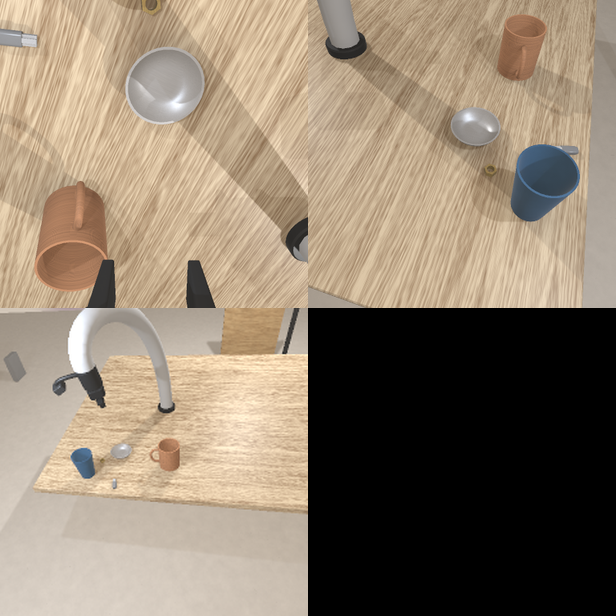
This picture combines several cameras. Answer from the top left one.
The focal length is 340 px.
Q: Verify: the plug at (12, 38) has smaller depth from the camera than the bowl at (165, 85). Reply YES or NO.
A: YES.
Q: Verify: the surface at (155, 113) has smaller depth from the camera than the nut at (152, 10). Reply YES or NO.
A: NO.
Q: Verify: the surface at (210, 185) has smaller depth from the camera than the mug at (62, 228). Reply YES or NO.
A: NO.
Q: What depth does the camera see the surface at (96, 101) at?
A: 41.4 cm.
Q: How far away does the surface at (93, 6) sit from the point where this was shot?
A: 36.1 cm.
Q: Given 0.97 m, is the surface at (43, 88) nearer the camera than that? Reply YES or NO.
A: YES.
